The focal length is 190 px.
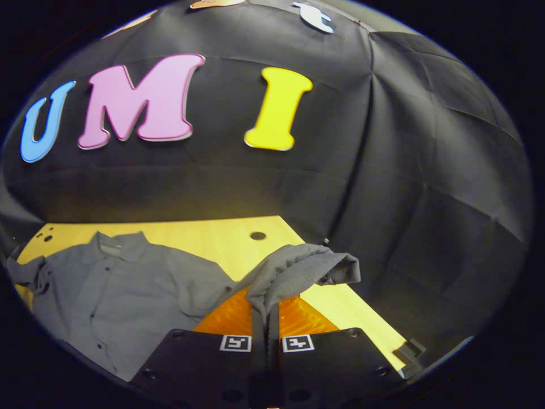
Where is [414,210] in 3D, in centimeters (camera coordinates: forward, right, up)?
(47.6, 47.8, -1.8)

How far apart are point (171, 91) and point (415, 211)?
2.706 ft

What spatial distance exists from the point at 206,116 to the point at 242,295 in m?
0.476

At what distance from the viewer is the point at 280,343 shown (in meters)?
0.062

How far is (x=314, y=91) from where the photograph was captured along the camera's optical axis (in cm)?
46.9

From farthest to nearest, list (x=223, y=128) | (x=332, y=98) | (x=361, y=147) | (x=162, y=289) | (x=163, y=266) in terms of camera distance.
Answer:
1. (x=361, y=147)
2. (x=332, y=98)
3. (x=223, y=128)
4. (x=163, y=266)
5. (x=162, y=289)

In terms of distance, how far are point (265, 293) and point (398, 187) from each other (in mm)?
623

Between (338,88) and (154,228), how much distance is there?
0.851 m

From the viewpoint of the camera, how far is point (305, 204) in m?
0.726

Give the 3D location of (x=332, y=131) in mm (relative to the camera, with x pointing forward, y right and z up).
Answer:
(582, 217, 297)

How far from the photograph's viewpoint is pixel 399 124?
1.590ft

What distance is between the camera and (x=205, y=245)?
49.1cm

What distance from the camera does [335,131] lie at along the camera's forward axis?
0.586 meters

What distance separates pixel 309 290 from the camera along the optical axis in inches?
14.18

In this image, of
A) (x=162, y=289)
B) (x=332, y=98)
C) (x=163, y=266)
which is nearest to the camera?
(x=162, y=289)

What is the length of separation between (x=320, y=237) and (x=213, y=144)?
2.030 feet

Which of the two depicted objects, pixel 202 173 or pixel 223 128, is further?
pixel 202 173

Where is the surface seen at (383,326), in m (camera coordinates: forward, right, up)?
(0.239, 0.236, -0.281)

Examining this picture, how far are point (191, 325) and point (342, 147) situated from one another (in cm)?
75.5

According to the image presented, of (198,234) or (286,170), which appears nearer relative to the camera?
(198,234)

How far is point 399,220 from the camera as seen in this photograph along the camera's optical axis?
0.525m

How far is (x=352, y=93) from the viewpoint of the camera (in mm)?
517
